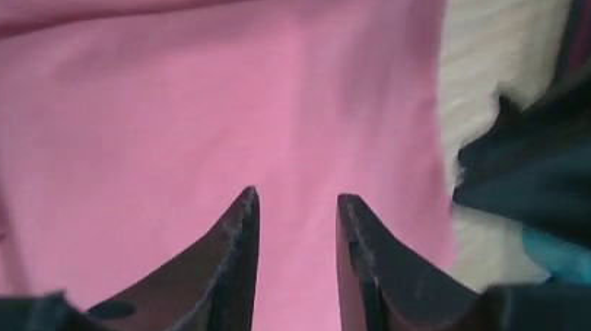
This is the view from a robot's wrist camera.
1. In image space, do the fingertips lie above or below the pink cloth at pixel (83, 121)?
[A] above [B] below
B
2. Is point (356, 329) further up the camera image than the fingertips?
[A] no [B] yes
A
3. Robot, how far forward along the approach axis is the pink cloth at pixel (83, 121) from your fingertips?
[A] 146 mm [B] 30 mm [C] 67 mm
C
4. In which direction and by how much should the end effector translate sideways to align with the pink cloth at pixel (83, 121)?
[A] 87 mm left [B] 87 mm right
A
